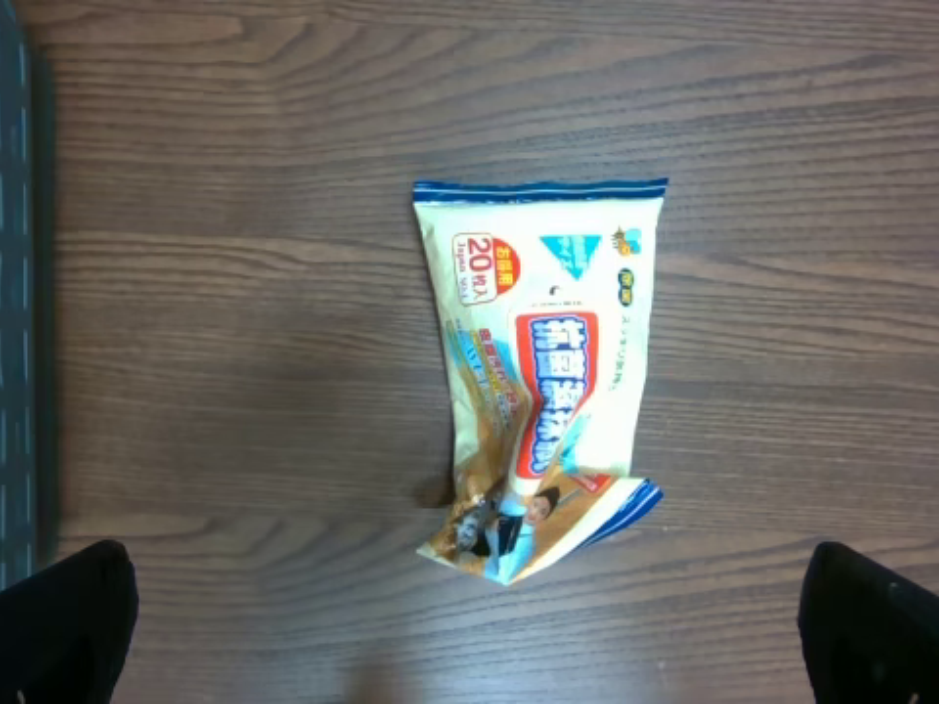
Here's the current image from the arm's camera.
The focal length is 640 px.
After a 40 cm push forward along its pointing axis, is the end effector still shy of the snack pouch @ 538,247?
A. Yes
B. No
B
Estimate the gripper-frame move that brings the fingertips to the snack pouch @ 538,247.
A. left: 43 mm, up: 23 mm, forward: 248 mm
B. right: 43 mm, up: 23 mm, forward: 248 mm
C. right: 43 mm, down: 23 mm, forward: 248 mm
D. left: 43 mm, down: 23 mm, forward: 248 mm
C
